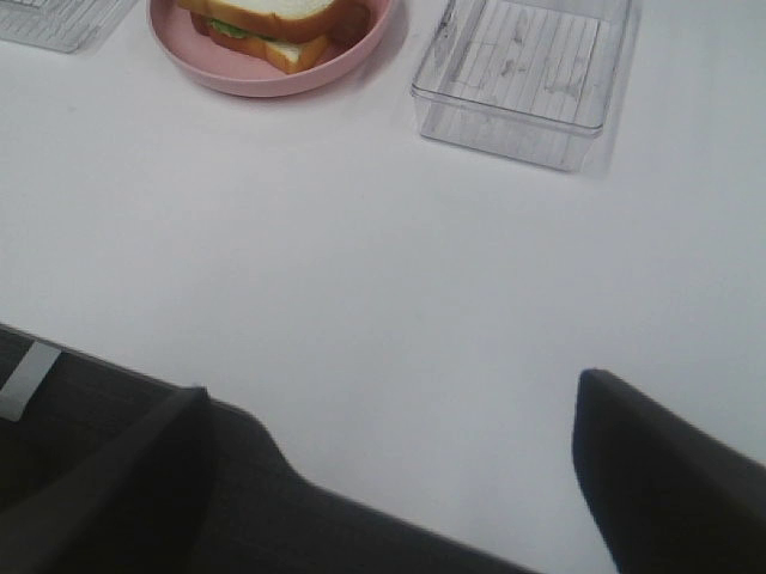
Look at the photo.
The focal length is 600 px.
L/R of the plate at (213, 66) w.r.t. gripper: Left.
Tool tip up/down in camera frame to the plate at (213, 66): Up.
